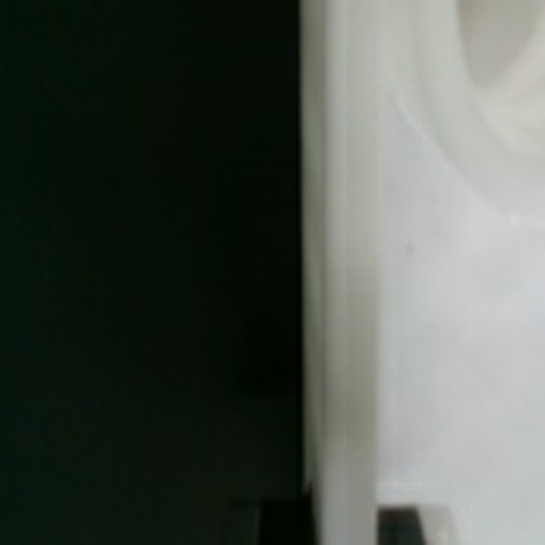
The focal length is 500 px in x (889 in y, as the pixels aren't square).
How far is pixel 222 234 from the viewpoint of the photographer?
0.281ft

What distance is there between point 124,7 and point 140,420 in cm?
4.1

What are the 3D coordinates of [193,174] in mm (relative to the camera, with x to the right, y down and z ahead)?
(-13, -9, 83)

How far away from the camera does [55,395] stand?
0.092m

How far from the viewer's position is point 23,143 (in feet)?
0.275

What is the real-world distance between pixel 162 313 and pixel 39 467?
0.029 m

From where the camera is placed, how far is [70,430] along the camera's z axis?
0.094m

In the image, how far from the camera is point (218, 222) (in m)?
0.085

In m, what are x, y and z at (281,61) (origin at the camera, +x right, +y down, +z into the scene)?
(0.002, -0.019, 0.081)

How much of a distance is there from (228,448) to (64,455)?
1.18 inches

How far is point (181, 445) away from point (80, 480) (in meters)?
0.019

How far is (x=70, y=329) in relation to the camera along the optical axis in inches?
3.54

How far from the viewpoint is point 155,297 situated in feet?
0.289

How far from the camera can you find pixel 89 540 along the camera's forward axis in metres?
0.098

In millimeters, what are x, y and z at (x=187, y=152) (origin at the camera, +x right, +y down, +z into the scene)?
(-14, -11, 82)

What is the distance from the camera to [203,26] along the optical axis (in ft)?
0.260

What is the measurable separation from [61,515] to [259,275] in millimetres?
46

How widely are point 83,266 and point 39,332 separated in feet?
0.036
